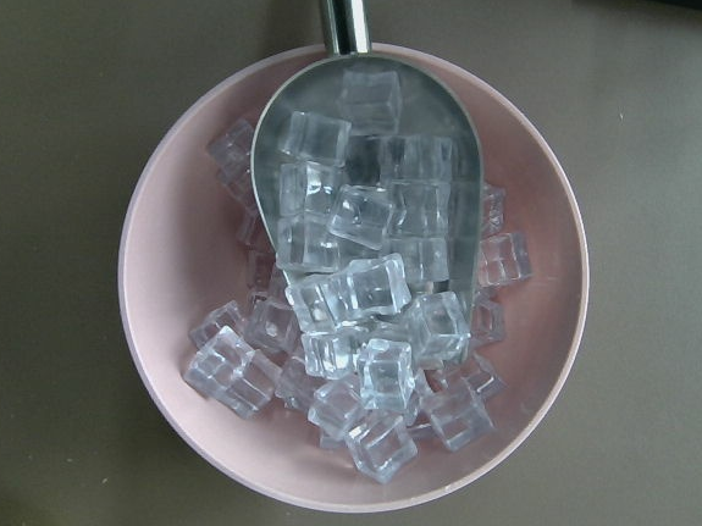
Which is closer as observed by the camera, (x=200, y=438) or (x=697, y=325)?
(x=200, y=438)

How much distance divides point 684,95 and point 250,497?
0.356m

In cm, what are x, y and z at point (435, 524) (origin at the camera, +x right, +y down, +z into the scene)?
(5.0, 15.6, 33.4)

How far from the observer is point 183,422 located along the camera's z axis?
240 mm

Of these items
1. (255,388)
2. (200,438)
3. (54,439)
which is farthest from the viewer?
(54,439)

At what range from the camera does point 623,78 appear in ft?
1.126

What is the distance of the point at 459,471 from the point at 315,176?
144 millimetres

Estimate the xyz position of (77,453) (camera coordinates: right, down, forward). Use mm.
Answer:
(-162, 113, 333)

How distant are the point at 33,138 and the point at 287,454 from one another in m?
0.240

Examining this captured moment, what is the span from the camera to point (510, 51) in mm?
344

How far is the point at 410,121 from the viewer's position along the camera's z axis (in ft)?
0.800

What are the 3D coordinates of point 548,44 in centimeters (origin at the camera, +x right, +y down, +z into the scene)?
(12.0, -13.3, 34.4)

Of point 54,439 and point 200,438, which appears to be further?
point 54,439

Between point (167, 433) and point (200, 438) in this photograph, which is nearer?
point (200, 438)

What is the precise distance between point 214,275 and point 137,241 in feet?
0.215

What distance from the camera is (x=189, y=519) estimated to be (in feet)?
1.090

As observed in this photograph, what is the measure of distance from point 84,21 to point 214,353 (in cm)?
22.4

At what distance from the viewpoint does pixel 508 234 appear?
0.289m

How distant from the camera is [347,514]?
33.4cm

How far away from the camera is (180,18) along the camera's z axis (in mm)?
341

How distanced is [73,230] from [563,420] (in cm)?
31.4

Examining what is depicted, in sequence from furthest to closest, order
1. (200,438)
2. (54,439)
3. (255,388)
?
1. (54,439)
2. (255,388)
3. (200,438)

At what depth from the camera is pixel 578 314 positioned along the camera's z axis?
0.789ft
